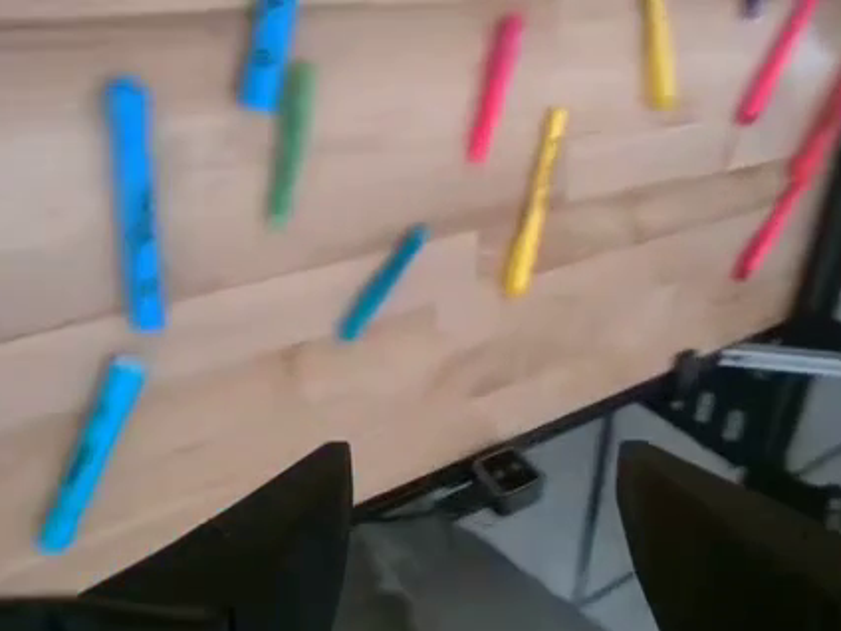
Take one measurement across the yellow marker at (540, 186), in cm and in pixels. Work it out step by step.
Actual span ≈ 13.2 cm
Edge pixels: (513, 297), (560, 108)
Span in pixels = √((560 − 513)² + (297 − 108)²) = 195 px
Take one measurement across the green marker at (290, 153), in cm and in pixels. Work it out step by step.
Actual span ≈ 8.6 cm
Edge pixels: (282, 225), (302, 62)
Span in pixels = √((302 − 282)² + (225 − 62)²) = 164 px
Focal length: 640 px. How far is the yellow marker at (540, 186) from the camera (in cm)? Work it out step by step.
Depth = focal length × actual span ÷ span in pixels = 640 × 13.2 ÷ 195 = 43.3 cm
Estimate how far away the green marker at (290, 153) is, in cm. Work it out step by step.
Depth = focal length × actual span ÷ span in pixels = 640 × 8.6 ÷ 164 = 33.6 cm
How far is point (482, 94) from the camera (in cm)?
39.6
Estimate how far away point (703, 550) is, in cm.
7.9
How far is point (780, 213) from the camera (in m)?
0.62
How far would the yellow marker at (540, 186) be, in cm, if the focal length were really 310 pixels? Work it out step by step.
Depth = focal length × actual span ÷ span in pixels = 310 × 13.2 ÷ 195 = 21.0 cm
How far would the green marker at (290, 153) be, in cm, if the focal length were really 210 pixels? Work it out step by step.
Depth = focal length × actual span ÷ span in pixels = 210 × 8.6 ÷ 164 = 11.0 cm
